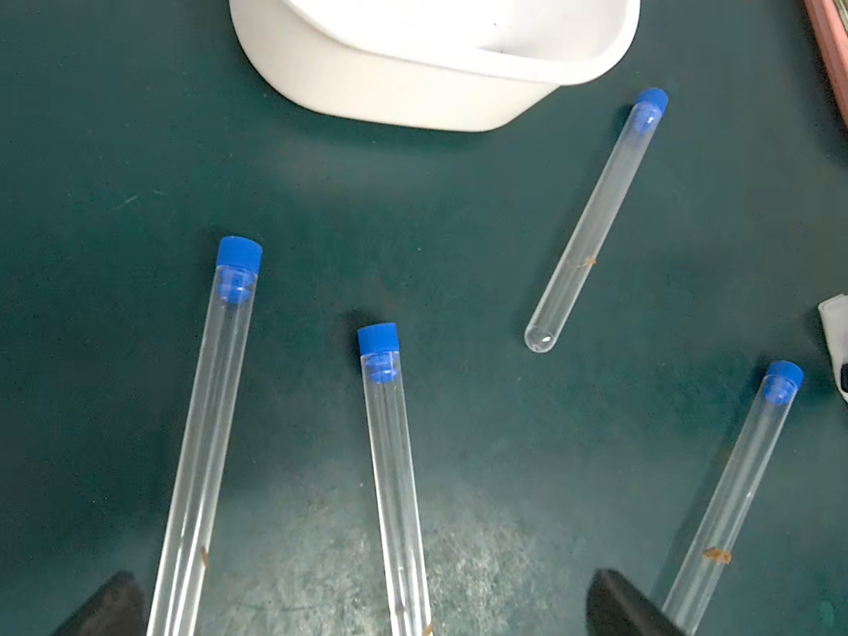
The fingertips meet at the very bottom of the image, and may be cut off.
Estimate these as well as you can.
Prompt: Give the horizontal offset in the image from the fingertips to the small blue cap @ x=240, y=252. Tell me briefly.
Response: From here, 4.4 cm left.

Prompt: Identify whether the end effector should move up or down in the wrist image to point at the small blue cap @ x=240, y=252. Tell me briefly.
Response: Looks like up.

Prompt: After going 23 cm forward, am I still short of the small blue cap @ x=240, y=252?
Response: no

